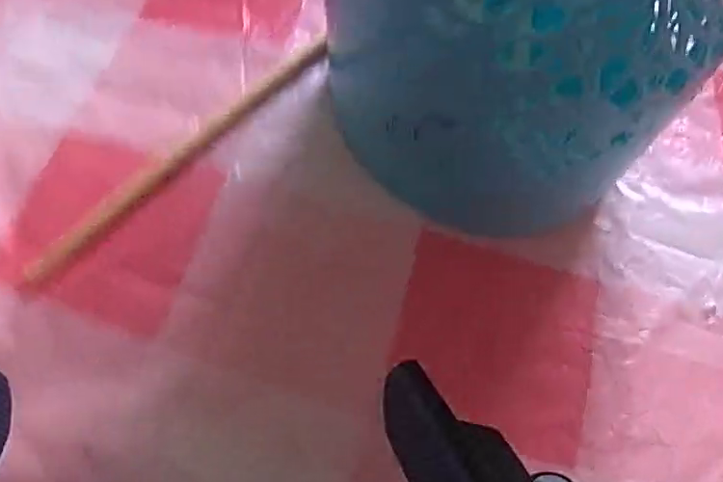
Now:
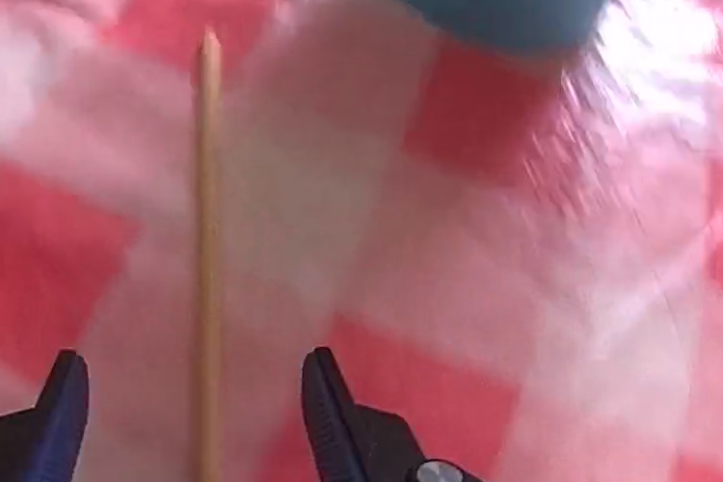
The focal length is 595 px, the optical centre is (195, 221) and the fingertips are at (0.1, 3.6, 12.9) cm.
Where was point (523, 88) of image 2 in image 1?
[528, 290]
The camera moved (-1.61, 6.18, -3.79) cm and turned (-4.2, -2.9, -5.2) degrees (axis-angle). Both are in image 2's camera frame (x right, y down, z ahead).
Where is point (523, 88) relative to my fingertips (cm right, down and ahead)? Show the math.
Match in image 1: (528, 290)
Lens distortion: too large to triangulate
Depth by eye ≈ 17.6 cm
Right of the camera ≈ 11.1 cm
Down from the camera ≈ -4.5 cm
Offset = (right, down, depth) - fingertips = (11.1, -4.5, 17.6) - (0.1, 3.6, 12.9) = (11.0, -8.1, 4.7) cm
Would closing now pinch that exact spot? no
